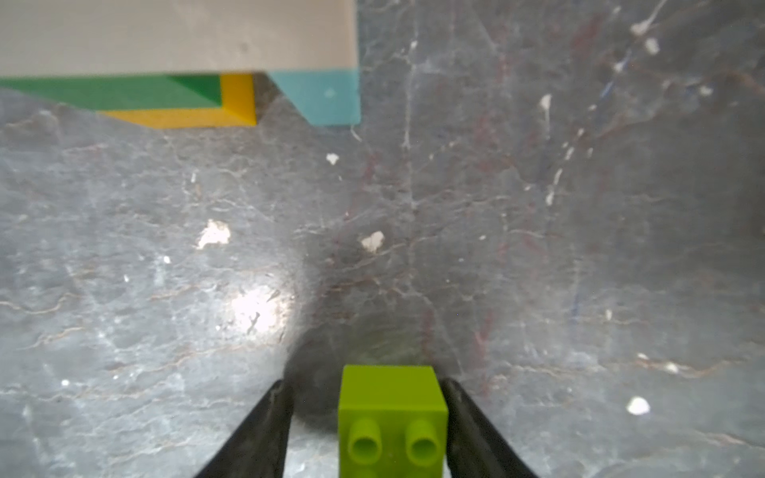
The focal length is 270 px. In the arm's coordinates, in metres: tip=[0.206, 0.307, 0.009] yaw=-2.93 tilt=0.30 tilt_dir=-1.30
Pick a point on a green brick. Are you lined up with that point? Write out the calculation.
Green brick: at (391, 410)
Spot straight below the gripper: (369, 392)
Error right in the picture ≈ 0.007 m
Error up in the picture ≈ 0.008 m, after correcting for the viewing angle (in raw pixels, the point is below the landing spot)
Picture right, in the arm's axes = (cos(yaw), sin(yaw)) = (cos(-2.93), sin(-2.93)) = (-0.978, -0.210)
Picture up, in the arm's axes = (-sin(yaw), cos(yaw)) = (0.210, -0.978)
Move = error right × picture right + error up × picture up = 0.007 × (-0.978, -0.210) + 0.008 × (0.210, -0.978) = (-0.005, -0.009) m
Target = tip + move = (0.206, 0.307) + (-0.005, -0.009) = (0.201, 0.298) m
Distance to move = √((-0.005)² + (-0.009)²) = 0.010 m
Lined up (within 0.02 m)? 0.010 < 0.02, so yes
